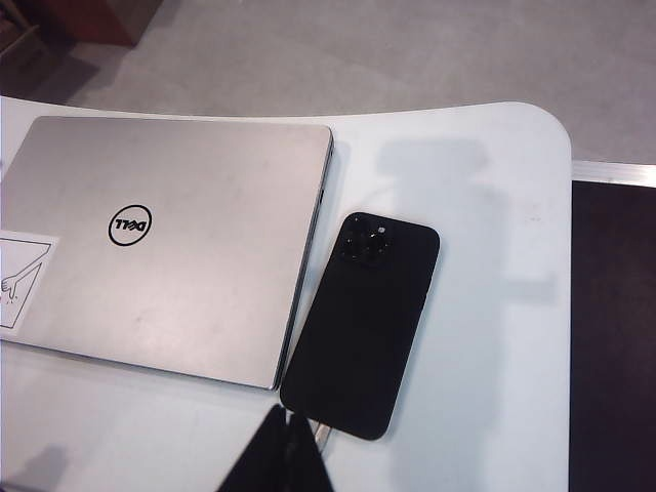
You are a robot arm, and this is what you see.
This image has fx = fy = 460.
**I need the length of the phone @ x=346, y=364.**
160 mm.

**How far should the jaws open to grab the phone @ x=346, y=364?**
79 mm.

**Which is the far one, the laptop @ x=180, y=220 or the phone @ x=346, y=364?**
The laptop.

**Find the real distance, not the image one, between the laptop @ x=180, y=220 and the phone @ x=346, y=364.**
189 mm.

